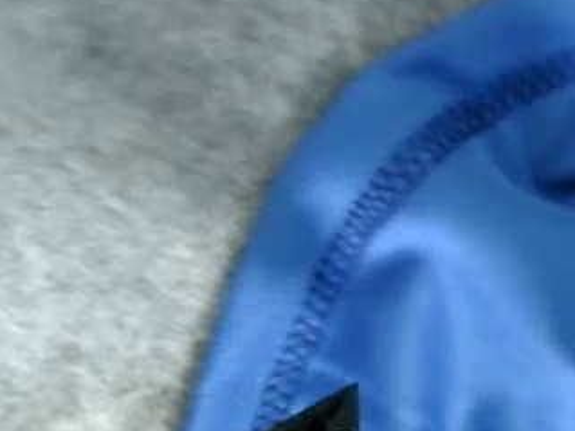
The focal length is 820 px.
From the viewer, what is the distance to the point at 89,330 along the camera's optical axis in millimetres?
141

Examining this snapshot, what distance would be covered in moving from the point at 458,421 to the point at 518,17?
67 millimetres

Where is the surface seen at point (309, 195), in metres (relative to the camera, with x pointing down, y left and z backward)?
(-0.003, -0.003, -0.131)

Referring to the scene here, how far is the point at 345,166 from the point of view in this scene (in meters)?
0.130

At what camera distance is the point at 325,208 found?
0.130 metres

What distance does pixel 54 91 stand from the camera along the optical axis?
0.132 meters

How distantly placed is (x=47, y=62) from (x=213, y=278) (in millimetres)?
41

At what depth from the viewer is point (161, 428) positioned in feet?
0.475

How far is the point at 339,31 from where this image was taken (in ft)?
0.422

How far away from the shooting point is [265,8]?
0.128m

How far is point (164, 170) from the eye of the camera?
134 millimetres

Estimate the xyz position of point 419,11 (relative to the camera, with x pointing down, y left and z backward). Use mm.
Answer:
(-31, -20, -128)

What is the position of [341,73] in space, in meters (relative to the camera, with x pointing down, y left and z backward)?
(-0.022, -0.009, -0.130)

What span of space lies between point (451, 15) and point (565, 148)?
2.8 cm

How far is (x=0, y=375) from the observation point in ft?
0.472

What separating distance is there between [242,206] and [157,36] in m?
0.028

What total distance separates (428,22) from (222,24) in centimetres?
3.1
